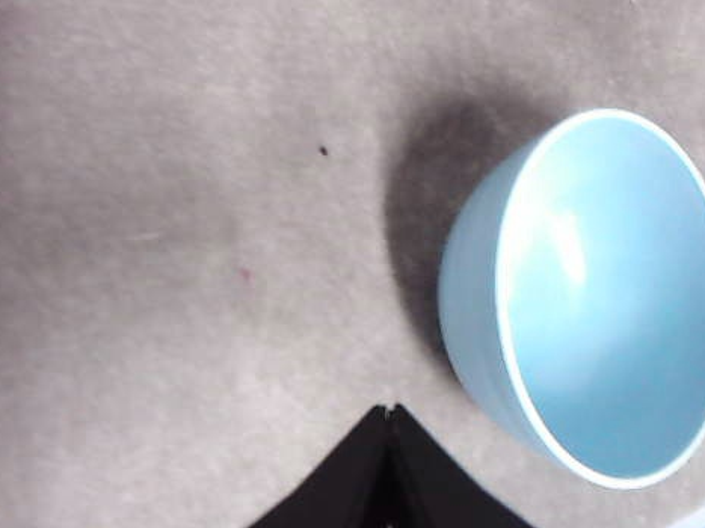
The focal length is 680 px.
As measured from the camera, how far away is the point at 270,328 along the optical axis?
0.21 meters

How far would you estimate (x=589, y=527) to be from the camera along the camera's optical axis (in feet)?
0.92

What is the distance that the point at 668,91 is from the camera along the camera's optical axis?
334 mm

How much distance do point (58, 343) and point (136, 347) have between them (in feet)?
0.06

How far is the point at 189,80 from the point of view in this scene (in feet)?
0.67

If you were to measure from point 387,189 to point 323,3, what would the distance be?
0.06 meters

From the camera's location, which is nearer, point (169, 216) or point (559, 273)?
point (169, 216)

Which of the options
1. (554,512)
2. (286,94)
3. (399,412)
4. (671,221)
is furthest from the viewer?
(554,512)

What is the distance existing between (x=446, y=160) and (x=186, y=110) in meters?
0.10

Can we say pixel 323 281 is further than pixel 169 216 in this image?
Yes

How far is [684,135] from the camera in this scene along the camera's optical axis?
340 mm

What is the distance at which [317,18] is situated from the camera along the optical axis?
23.0cm

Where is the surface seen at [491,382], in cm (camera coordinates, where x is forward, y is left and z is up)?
(20.0, -4.1, -3.5)

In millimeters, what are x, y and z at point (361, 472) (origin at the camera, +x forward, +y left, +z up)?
(100, -1, -31)

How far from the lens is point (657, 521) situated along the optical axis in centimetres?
30.5

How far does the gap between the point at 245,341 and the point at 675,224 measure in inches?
6.42

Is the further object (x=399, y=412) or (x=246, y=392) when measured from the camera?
(x=246, y=392)

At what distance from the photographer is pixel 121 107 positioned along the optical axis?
7.63 inches

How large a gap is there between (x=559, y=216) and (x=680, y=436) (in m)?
0.10

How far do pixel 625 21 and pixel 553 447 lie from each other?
222 millimetres

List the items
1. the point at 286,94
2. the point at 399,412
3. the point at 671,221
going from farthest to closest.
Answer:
the point at 671,221
the point at 286,94
the point at 399,412

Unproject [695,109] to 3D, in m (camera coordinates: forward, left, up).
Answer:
(0.346, -0.175, 0.079)

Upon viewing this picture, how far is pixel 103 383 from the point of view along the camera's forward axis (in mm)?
184
